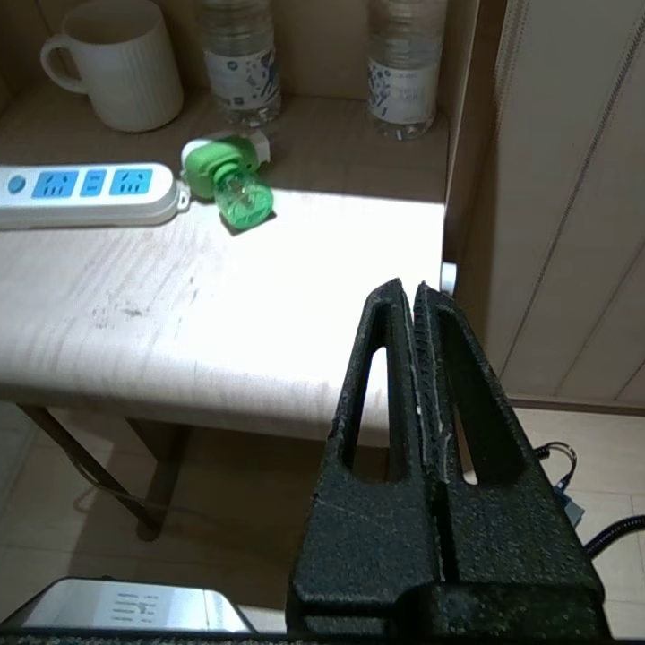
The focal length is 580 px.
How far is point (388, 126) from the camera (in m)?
0.579
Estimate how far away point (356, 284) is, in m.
0.493
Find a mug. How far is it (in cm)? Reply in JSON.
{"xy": [115, 37], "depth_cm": 54.1}
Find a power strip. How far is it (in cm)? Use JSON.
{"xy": [103, 193], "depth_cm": 51.0}
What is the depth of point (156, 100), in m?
0.550
